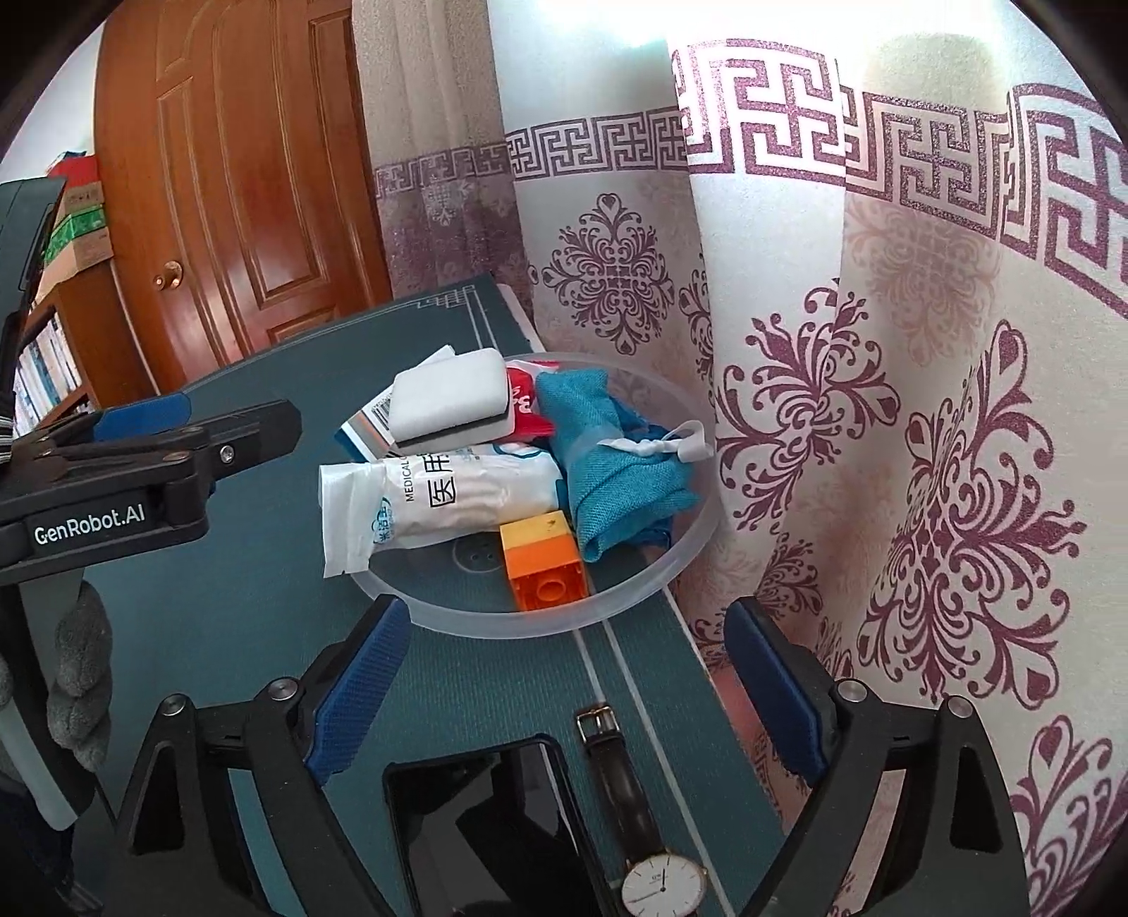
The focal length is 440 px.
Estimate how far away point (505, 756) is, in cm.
14.6
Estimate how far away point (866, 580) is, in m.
0.178
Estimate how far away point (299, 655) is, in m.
0.191
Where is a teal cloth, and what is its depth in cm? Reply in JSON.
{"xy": [617, 492], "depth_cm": 17.7}
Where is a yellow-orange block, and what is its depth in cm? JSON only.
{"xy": [542, 555], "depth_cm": 18.5}
